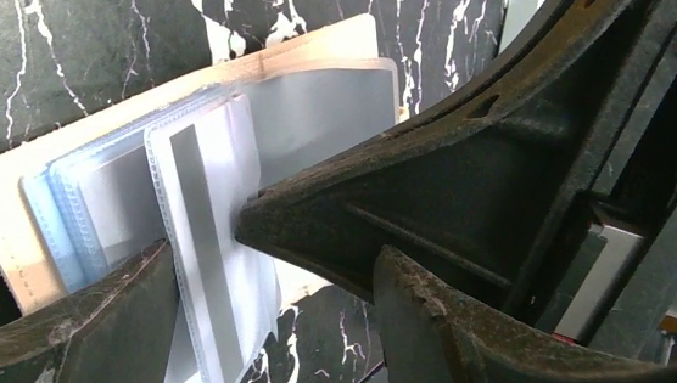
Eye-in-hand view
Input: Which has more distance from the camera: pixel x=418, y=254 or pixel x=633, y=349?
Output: pixel x=418, y=254
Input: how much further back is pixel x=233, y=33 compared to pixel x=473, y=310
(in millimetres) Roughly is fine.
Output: approx. 81 mm
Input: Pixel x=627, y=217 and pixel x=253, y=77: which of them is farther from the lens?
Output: pixel x=253, y=77
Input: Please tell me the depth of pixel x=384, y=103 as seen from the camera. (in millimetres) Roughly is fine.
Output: approx. 190 mm
